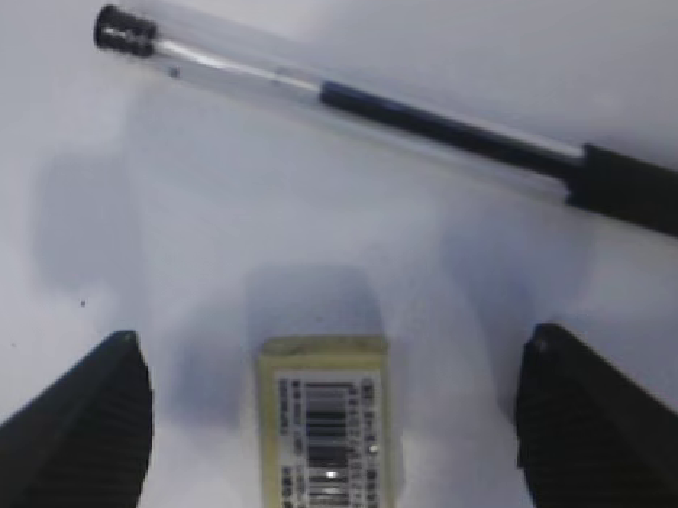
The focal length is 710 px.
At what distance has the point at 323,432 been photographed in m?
0.12

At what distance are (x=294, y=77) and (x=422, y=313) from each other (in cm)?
4.7

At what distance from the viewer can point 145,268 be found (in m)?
0.13

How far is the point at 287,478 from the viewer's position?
120 mm

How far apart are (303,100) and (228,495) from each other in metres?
0.07

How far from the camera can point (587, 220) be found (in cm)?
12.0

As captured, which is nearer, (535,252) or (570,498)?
(570,498)

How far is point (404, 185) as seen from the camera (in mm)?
123

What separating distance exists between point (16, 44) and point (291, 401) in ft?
0.27

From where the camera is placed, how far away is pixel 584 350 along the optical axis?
0.11 m

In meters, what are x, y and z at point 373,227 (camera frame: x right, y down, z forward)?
(0.006, -0.005, 0.125)

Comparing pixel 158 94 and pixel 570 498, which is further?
pixel 158 94

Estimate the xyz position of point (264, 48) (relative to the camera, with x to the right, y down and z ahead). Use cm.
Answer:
(-1.3, -3.6, 12.3)

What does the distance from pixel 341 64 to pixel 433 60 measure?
0.02 meters

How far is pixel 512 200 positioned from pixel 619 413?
4.3 cm

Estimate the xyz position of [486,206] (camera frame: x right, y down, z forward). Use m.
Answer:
(0.025, -0.008, 0.122)

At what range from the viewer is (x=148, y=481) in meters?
0.14

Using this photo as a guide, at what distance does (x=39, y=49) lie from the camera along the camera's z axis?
0.419 ft

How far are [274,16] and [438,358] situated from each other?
0.218 feet

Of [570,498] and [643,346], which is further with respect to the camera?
[643,346]

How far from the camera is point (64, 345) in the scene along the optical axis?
135 millimetres
